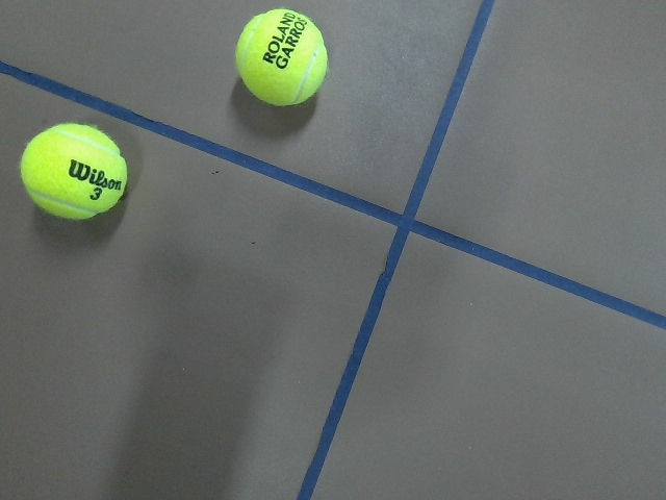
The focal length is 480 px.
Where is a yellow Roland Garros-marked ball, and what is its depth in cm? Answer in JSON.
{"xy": [280, 58], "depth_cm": 33.8}
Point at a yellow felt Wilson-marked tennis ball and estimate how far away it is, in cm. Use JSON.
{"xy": [74, 172], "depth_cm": 32.4}
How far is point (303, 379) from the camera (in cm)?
37.8
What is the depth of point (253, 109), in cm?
39.6
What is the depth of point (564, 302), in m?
0.393
